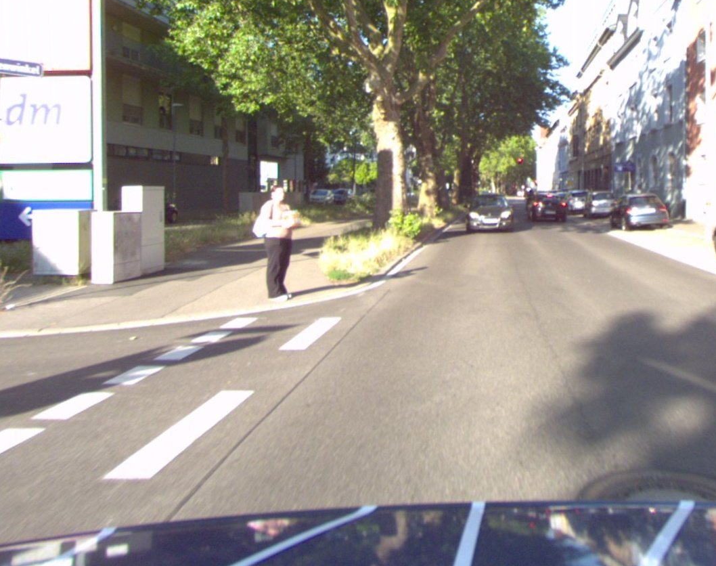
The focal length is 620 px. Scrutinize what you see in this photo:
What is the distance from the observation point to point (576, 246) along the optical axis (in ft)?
56.9

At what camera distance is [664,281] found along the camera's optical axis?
1056cm

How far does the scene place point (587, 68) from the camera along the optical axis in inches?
2282

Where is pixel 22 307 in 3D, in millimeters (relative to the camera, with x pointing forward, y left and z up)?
(9756, 4452, -241)

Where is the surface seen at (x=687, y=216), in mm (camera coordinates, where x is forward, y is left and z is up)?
(26801, -15752, 3013)

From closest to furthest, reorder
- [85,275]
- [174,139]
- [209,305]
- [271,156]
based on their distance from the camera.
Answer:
1. [209,305]
2. [85,275]
3. [174,139]
4. [271,156]

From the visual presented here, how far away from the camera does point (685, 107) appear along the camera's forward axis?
1034 inches

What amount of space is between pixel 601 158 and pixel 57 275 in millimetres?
48552

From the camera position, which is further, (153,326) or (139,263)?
(139,263)

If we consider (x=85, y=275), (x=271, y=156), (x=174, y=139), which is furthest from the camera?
(x=271, y=156)

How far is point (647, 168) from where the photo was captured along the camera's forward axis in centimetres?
3430

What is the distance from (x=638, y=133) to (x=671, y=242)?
22924 millimetres

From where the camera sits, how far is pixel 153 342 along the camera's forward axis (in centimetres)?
777

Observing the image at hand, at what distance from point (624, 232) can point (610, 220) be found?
7.98m

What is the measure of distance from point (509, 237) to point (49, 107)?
1419 cm

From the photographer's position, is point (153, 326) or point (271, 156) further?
point (271, 156)

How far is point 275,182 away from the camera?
59460 millimetres

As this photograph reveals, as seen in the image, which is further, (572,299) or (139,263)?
(139,263)

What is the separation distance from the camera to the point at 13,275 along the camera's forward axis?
12.5m

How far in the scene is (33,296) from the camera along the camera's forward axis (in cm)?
1053

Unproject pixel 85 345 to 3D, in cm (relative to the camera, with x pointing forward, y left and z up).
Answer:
(787, 293, -63)

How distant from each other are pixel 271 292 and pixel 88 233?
3.37 meters

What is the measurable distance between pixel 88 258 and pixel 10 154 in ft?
7.79
